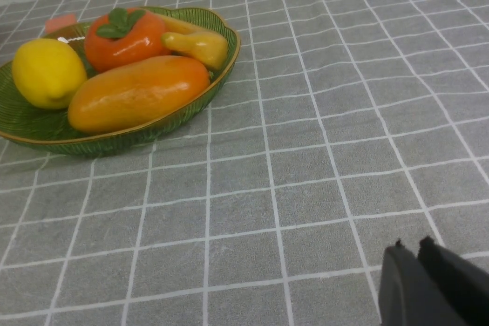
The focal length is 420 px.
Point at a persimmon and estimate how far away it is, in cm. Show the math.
Location: (121, 42)
Edge pixels: (84, 46), (164, 25)
Size in the image = √((164 − 84)² + (46 − 25)²) = 83 px
Real size ≈ 7.9 cm
Depth = focal length × real size / size in the image = 420 × 7.9 / 83 = 40.0 cm
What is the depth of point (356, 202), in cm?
28.5
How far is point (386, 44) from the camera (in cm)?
43.2
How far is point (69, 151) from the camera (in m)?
0.336
